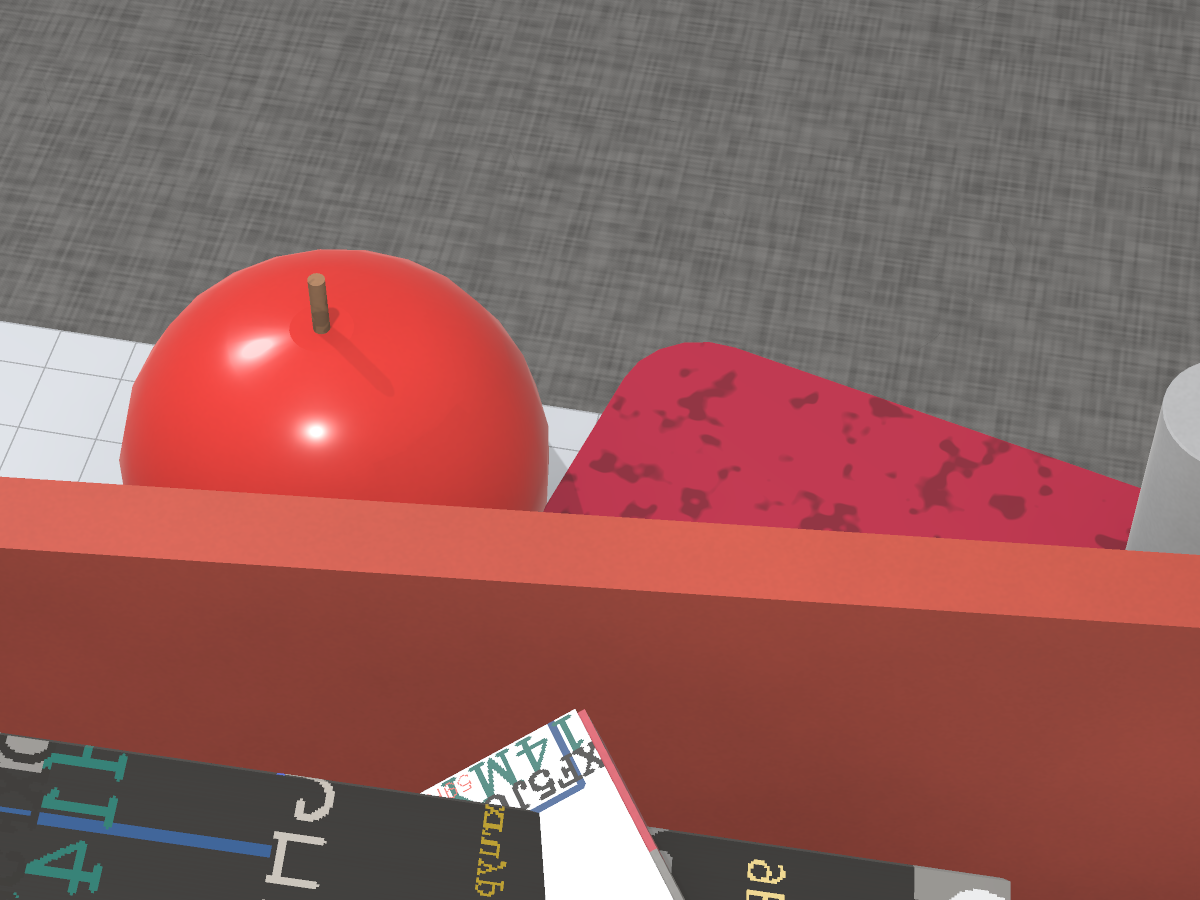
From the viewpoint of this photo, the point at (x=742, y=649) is 34.9cm away.
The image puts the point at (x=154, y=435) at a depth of 39.1cm.
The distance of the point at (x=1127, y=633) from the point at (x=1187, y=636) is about 0.7cm.
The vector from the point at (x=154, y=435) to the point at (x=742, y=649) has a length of 9.7cm.
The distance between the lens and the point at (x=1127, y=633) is 34.0cm.
